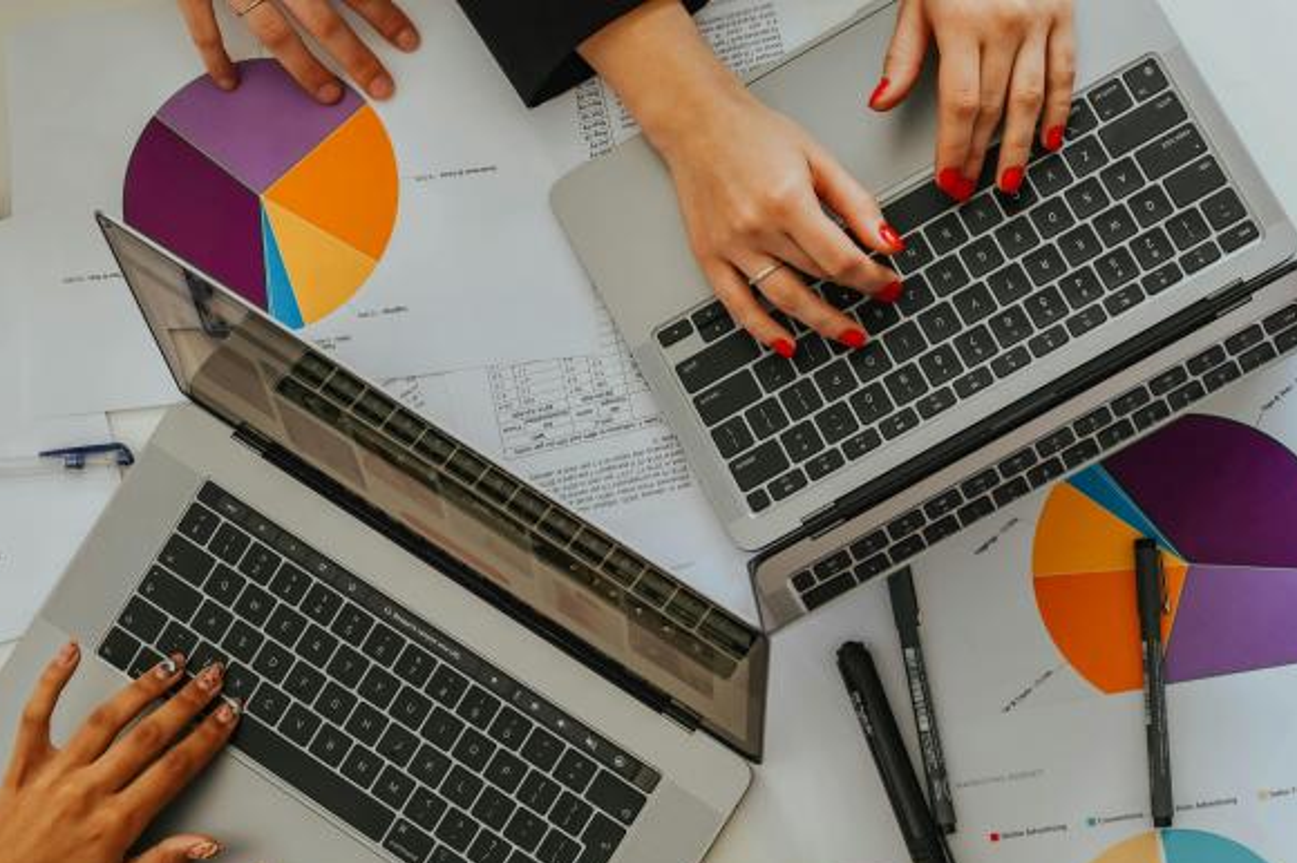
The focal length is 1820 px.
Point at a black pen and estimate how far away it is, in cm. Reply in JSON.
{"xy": [1155, 678], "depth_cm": 87.1}
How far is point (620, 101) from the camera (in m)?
0.935
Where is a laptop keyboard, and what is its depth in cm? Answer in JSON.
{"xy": [976, 291], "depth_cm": 85.1}
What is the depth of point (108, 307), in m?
0.949
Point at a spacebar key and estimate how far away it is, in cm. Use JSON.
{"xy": [314, 781], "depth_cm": 88.7}
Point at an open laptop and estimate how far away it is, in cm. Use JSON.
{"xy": [394, 687], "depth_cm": 88.7}
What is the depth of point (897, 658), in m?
0.898
